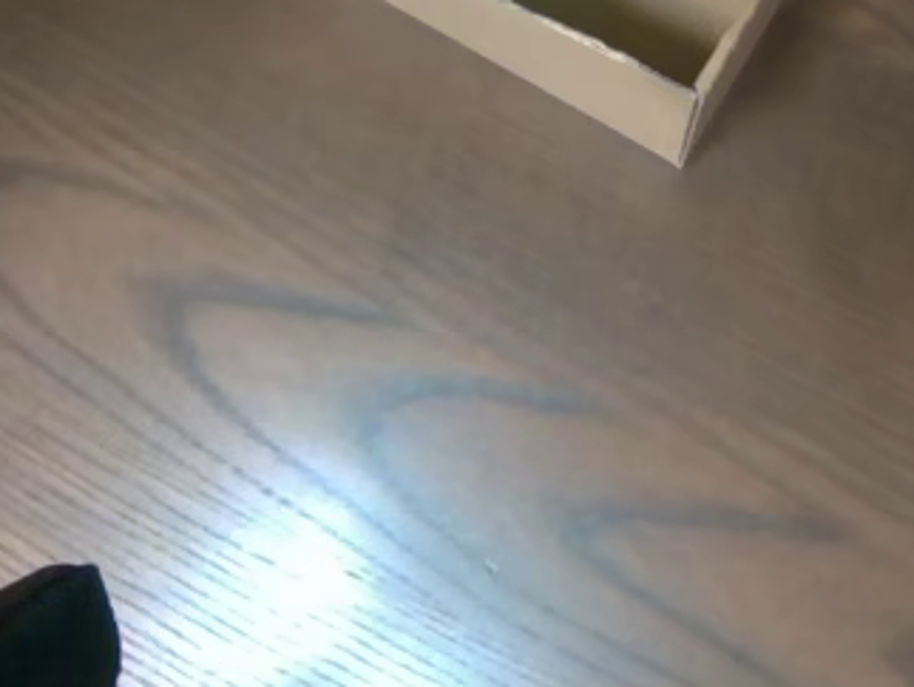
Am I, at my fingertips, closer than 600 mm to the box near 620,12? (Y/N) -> Y
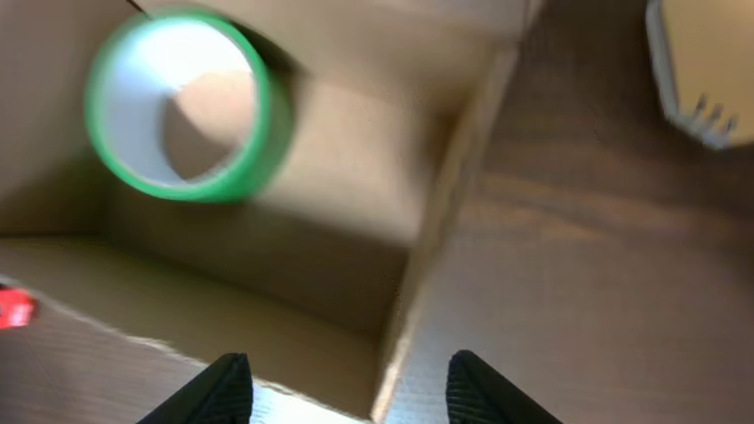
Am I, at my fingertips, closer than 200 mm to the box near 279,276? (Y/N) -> Y
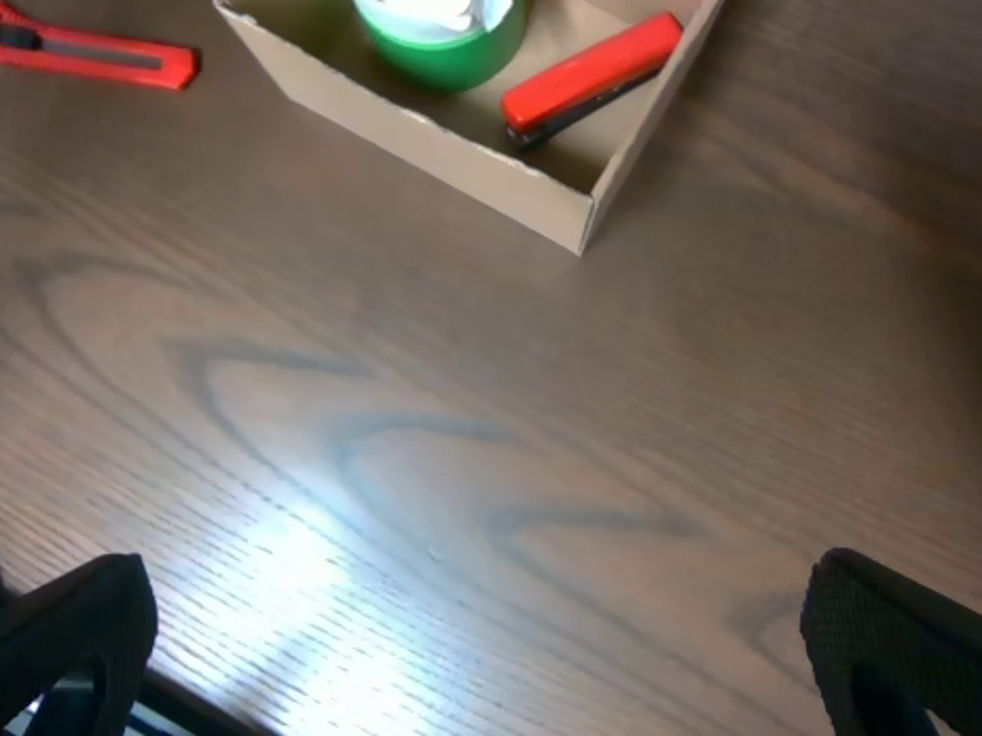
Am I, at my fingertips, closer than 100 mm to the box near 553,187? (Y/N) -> N
